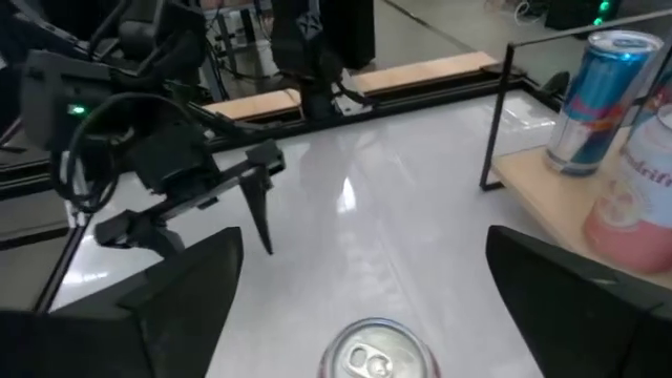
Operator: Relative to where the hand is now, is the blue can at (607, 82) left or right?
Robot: right
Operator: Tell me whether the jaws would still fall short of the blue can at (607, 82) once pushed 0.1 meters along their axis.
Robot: yes
